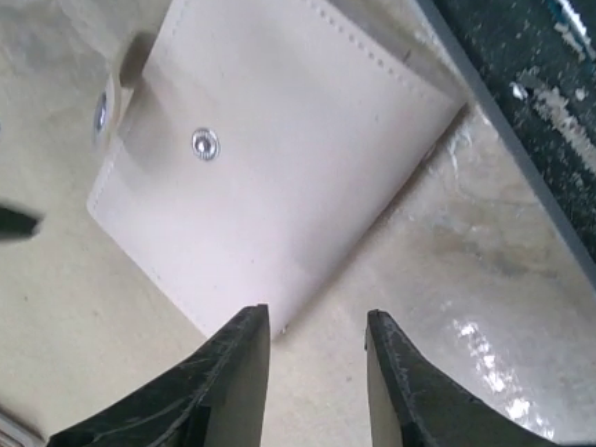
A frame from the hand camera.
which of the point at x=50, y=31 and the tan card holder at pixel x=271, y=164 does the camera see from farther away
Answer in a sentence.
For the point at x=50, y=31 versus the tan card holder at pixel x=271, y=164, the deeper object is the point at x=50, y=31.
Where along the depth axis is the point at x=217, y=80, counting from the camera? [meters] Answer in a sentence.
Seen from the camera, the point at x=217, y=80 lies at a depth of 0.156 m.
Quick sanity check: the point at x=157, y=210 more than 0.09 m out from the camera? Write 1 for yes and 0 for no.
1
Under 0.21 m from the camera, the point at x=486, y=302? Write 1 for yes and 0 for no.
1
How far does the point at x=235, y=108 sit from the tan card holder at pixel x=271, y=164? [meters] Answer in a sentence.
As the crow flies, the tan card holder at pixel x=271, y=164 to the point at x=235, y=108 is 0.017 m.
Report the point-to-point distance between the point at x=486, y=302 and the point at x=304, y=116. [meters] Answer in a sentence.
The estimated distance from the point at x=304, y=116 to the point at x=486, y=302 is 0.070 m.
